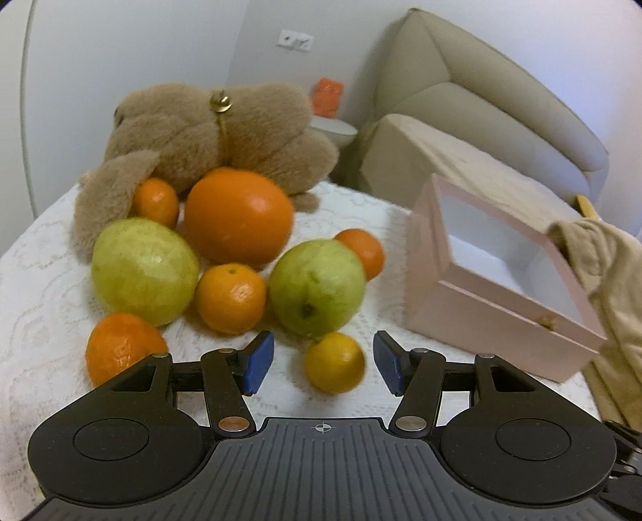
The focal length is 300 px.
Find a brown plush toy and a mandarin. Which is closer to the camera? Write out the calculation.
Brown plush toy: pixel (209, 132), depth ≈ 21.4 cm
Mandarin: pixel (231, 299), depth ≈ 15.5 cm
Comparison: 15.5 < 21.4
Answer: mandarin
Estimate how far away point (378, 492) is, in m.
0.042
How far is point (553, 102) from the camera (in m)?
1.131
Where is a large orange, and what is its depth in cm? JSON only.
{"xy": [239, 217], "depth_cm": 18.3}
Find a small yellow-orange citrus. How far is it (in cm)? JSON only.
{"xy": [334, 363], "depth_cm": 14.9}
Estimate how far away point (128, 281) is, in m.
0.122
